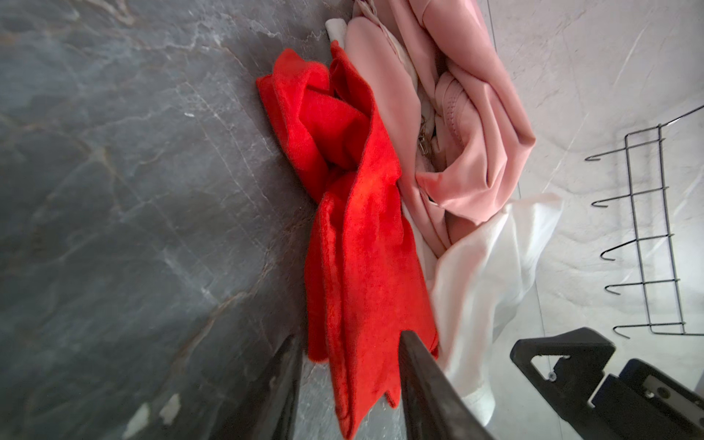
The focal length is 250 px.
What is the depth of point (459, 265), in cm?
15.4
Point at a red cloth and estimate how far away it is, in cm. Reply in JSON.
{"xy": [365, 285], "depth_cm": 10.3}
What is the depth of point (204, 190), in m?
0.085
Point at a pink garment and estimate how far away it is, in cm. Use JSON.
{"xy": [485, 141], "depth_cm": 13.5}
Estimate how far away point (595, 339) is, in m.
0.177
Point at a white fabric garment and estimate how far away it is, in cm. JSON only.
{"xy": [480, 278], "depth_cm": 15.2}
